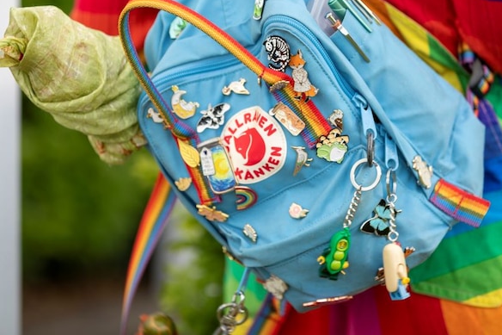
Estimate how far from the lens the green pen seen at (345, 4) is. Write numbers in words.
One thousand fifty-one millimetres.
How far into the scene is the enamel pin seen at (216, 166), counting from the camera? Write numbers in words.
One thousand sixty-eight millimetres.
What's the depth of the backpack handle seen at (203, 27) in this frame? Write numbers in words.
One thousand thirty-four millimetres.
